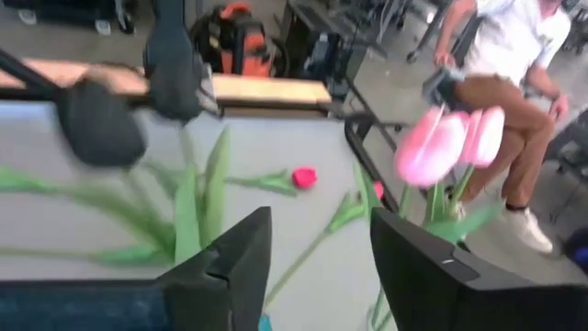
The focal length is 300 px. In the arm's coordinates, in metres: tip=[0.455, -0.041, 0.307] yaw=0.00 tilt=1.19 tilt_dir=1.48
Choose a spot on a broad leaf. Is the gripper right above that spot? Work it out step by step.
Broad leaf: at (447, 229)
Going straight down, the gripper lands: below the image
Offset right in the image ≈ 0.135 m
Offset up in the image ≈ 0.076 m
Image right, in the arm's axes = (cos(yaw), sin(yaw)) = (cos(0.00), sin(0.00)) = (1.000, 0.000)
Image up, in the arm's axes = (-sin(yaw), cos(yaw)) = (0.000, 1.000)
Move = offset right × image right + offset up × image up = 0.135 × (1.000, 0.000) + 0.076 × (0.000, 1.000) = (0.135, 0.076) m
Goal = tip + move = (0.455, -0.041) + (0.135, 0.076) = (0.590, 0.035) m
Distance to move = √(0.135² + 0.076²) = 0.155 m
Lined up (within 0.02 m)? 0.155 ≥ 0.02, so no
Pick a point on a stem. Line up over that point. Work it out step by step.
Stem: at (322, 237)
Going straight down, the gripper lands: below the image
Offset right in the image ≈ 0.098 m
Offset up in the image ≈ 0.208 m
Image right, in the arm's axes = (cos(yaw), sin(yaw)) = (cos(0.00), sin(0.00)) = (1.000, 0.000)
Image up, in the arm's axes = (-sin(yaw), cos(yaw)) = (0.000, 1.000)
Move = offset right × image right + offset up × image up = 0.098 × (1.000, 0.000) + 0.208 × (0.000, 1.000) = (0.098, 0.208) m
Goal = tip + move = (0.455, -0.041) + (0.098, 0.208) = (0.553, 0.167) m
Distance to move = √(0.098² + 0.208²) = 0.230 m
Lined up before moving (within 0.02 m)? 0.230 ≥ 0.02, so no
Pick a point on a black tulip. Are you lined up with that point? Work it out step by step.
Black tulip: at (101, 131)
Going straight down, the gripper lands: below the image
Offset right in the image ≈ -0.176 m
Offset up in the image ≈ 0.163 m
Image right, in the arm's axes = (cos(yaw), sin(yaw)) = (cos(0.00), sin(0.00)) = (1.000, 0.000)
Image up, in the arm's axes = (-sin(yaw), cos(yaw)) = (0.000, 1.000)
Move = offset right × image right + offset up × image up = -0.176 × (1.000, 0.000) + 0.163 × (0.000, 1.000) = (-0.176, 0.163) m
Goal = tip + move = (0.455, -0.041) + (-0.176, 0.163) = (0.279, 0.122) m
Distance to move = √((-0.176)² + 0.163²) = 0.240 m
Lined up (within 0.02 m)? 0.240 ≥ 0.02, so no
